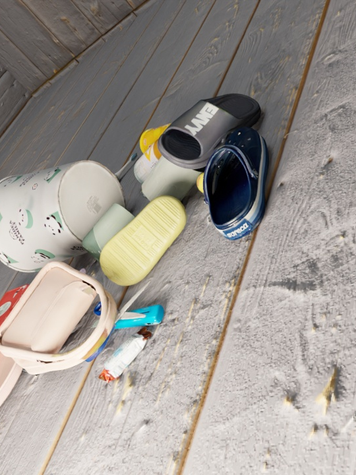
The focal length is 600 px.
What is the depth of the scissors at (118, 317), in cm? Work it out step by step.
Opposite edges: (149, 281), (91, 361)
Physical size across the line of sight ≈ 16.1 cm
Size in the image = sqrt((149 - 91)^2 + (361 - 281)^2) = 99 px
Distance = focal length * physical size / size in the image = 600 * 16.1 / 99 = 97.6 cm
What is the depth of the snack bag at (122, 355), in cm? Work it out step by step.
Opposite edges: (147, 327), (101, 380)
Physical size across the line of sight ≈ 10.4 cm
Size in the image = sqrt((147 - 101)^2 + (380 - 327)^2) = 70 px
Distance = focal length * physical size / size in the image = 600 * 10.4 / 70 = 89.1 cm
